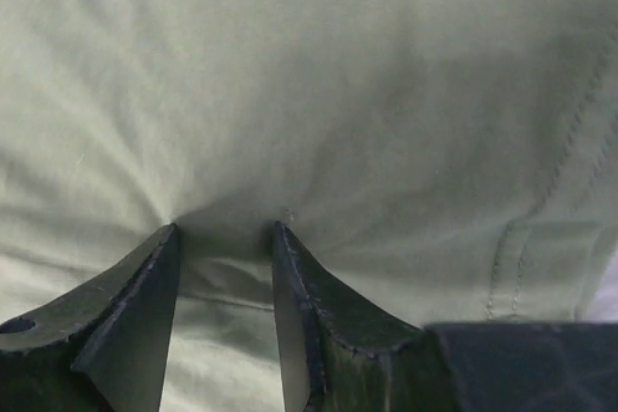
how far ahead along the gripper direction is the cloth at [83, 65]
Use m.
About 0.027 m
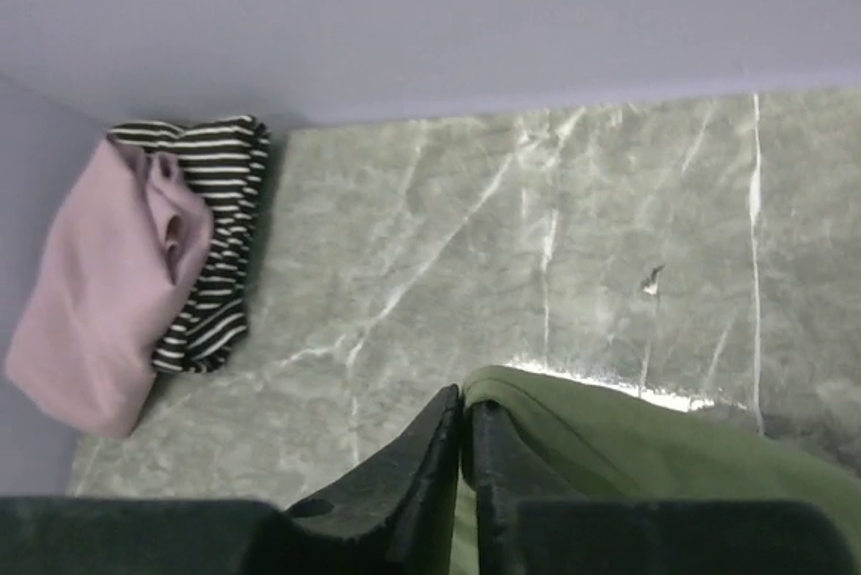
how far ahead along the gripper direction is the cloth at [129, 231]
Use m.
About 0.237 m
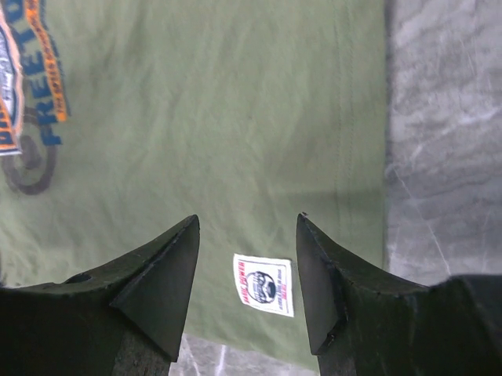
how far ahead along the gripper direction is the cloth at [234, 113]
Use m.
About 0.074 m
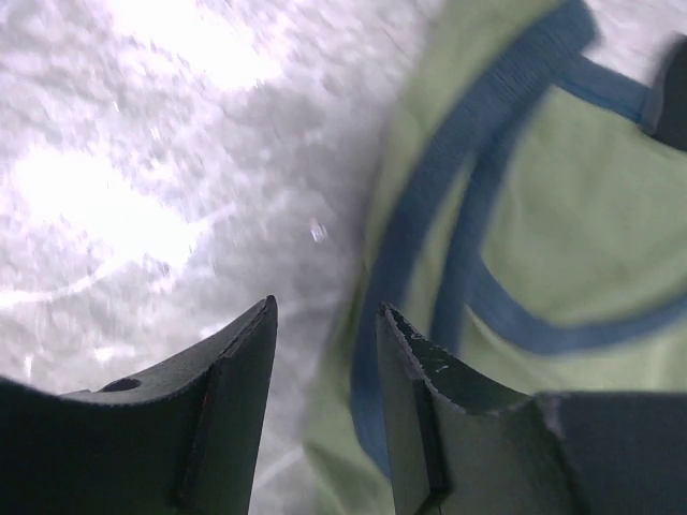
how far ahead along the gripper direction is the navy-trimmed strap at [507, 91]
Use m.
About 0.074 m
